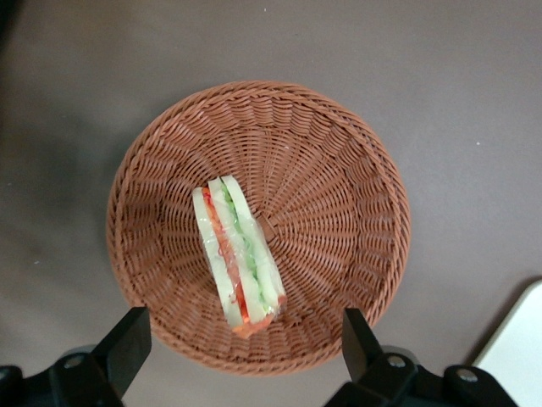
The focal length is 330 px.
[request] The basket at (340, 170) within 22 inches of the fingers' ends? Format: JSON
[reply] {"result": true}
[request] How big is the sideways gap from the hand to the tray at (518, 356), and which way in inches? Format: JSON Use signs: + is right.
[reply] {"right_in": 12.0}
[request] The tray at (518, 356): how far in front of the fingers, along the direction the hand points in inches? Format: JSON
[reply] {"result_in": 7.9}
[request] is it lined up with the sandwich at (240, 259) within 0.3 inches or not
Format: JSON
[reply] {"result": false}
